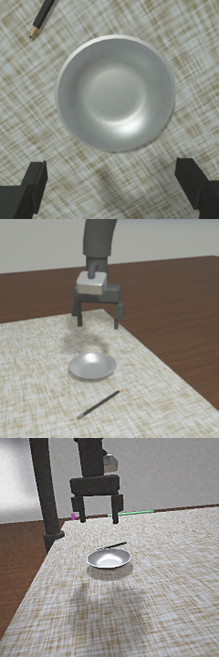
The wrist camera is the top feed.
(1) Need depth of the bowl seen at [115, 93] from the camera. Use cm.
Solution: 23.3
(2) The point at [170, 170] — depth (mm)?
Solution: 275
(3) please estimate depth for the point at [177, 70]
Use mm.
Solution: 235
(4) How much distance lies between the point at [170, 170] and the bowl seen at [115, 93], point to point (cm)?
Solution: 12.2
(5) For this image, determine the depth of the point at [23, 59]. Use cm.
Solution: 21.9
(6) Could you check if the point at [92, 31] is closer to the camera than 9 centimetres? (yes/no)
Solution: No.
